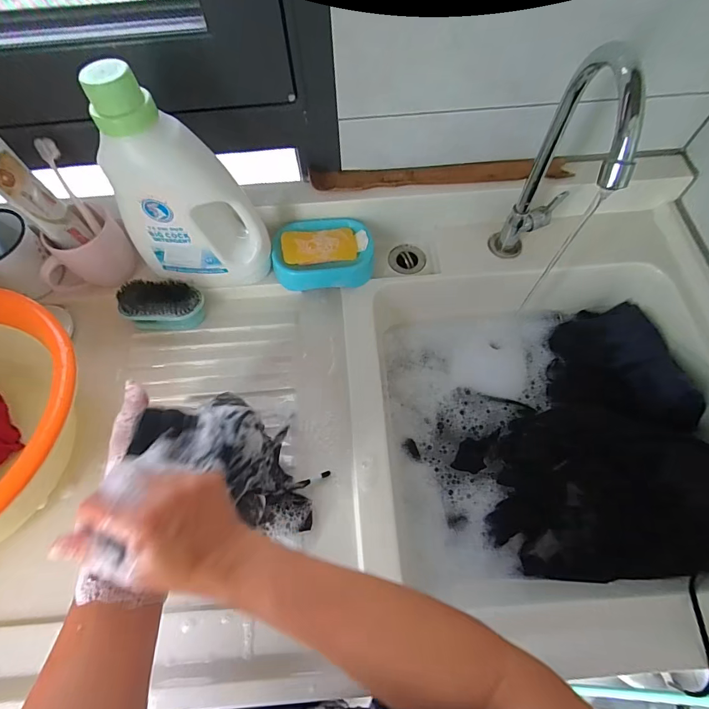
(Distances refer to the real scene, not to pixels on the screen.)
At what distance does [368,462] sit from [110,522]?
0.274 metres

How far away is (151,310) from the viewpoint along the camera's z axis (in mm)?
552

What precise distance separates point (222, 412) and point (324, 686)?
27.5 cm

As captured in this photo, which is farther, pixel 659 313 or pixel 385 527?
pixel 659 313

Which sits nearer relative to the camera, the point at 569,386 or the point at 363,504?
the point at 363,504

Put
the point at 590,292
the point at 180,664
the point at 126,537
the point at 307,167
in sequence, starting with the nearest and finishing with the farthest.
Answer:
the point at 126,537 → the point at 180,664 → the point at 307,167 → the point at 590,292

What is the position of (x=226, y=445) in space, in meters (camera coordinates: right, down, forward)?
(-0.115, 0.082, 0.364)

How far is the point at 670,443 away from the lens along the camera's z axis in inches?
20.42

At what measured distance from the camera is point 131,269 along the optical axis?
0.571 m

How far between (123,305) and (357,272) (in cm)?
32.8

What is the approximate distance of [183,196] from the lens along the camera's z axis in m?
0.446

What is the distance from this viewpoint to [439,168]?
59.1 centimetres

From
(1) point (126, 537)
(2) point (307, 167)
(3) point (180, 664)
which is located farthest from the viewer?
(2) point (307, 167)

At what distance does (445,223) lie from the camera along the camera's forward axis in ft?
2.034

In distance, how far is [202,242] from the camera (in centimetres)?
50.8

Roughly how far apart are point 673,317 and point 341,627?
1.969 ft

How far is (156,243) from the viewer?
0.512 m

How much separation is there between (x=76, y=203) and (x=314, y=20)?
0.375 m

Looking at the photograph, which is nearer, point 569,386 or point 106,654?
point 106,654

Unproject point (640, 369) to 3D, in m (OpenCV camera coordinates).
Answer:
(0.396, 0.020, 0.562)

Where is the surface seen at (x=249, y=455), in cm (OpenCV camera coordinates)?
(-9.7, 9.4, 37.8)

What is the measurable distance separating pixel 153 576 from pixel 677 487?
59.0cm

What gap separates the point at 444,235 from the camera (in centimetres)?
62.5
